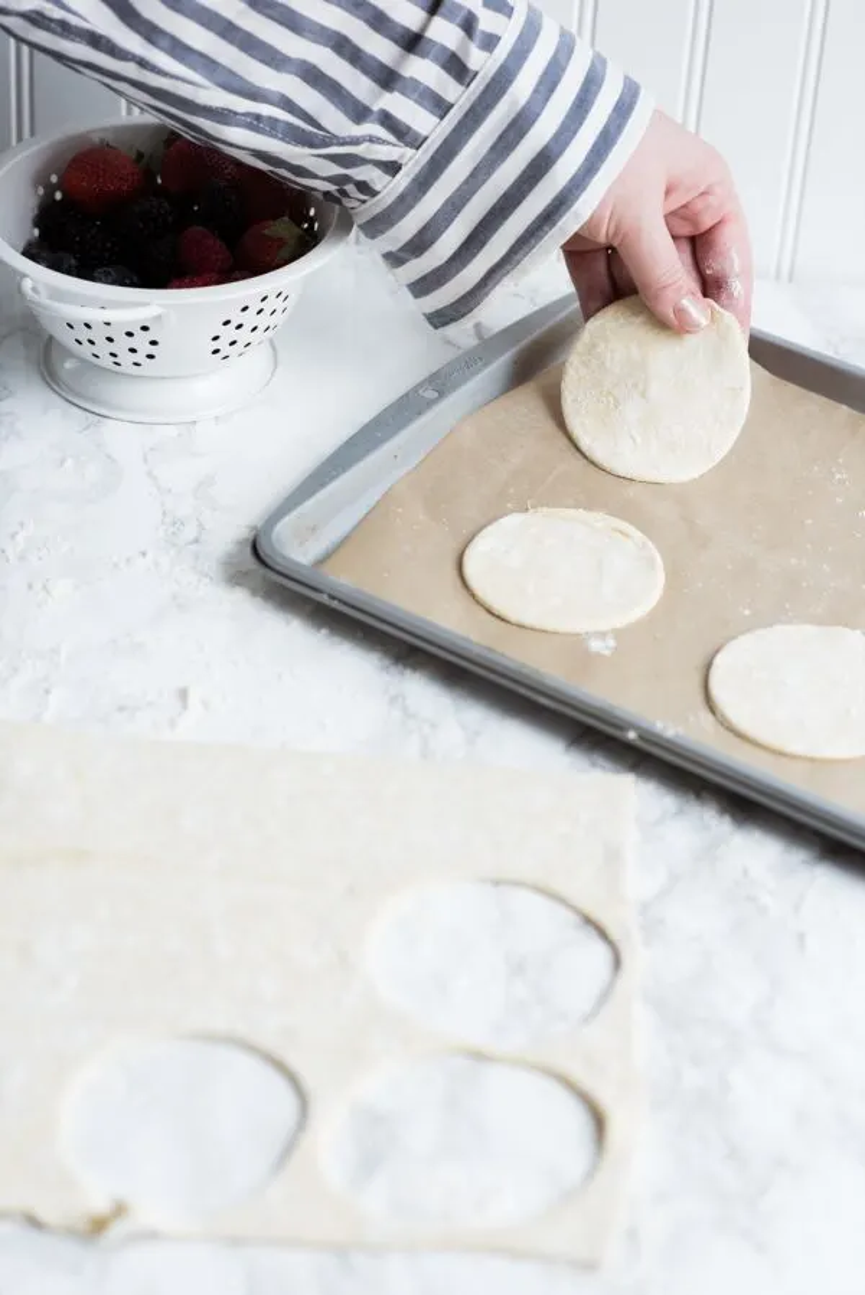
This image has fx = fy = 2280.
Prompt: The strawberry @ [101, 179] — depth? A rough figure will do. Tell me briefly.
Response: About 1030 millimetres from the camera.

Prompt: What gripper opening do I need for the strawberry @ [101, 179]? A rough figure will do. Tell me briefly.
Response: Best guess: 37 millimetres.

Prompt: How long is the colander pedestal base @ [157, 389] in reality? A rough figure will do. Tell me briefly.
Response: close to 99 millimetres

